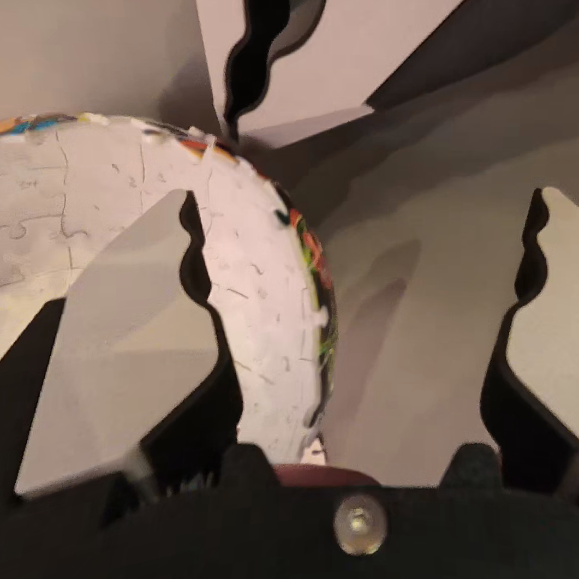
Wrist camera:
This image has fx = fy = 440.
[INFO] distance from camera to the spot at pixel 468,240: 20.5 centimeters
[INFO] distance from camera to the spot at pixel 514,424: 6.8 centimeters
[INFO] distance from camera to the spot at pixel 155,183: 13.8 centimeters
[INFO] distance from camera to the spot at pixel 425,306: 22.7 centimeters
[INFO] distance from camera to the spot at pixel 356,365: 25.0 centimeters
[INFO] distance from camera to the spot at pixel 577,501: 6.1 centimeters
